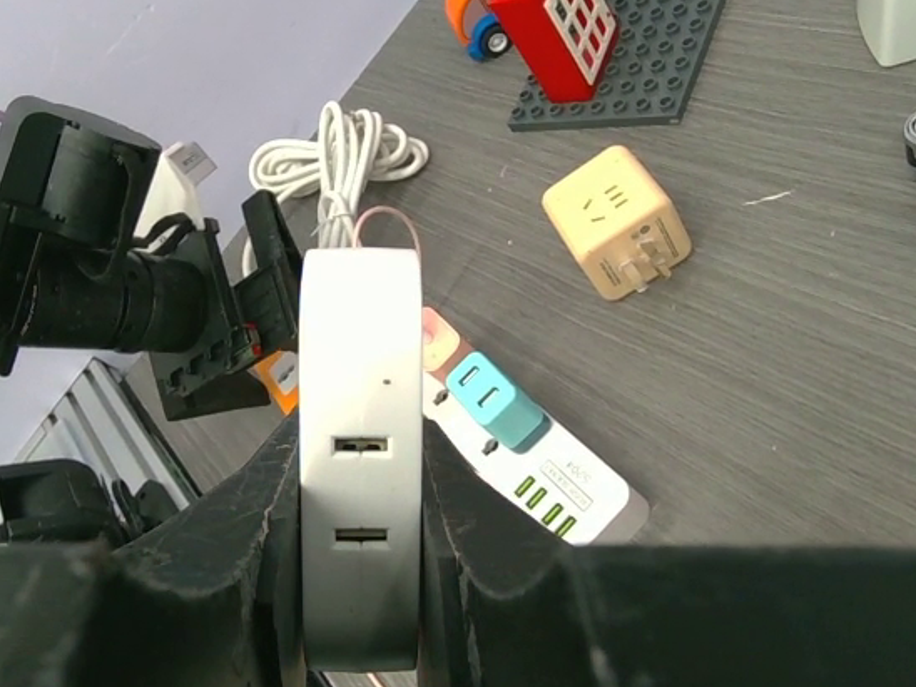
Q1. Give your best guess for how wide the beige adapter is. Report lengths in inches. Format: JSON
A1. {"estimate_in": 2.2}

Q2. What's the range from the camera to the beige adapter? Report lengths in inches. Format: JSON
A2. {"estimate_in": 15.4}

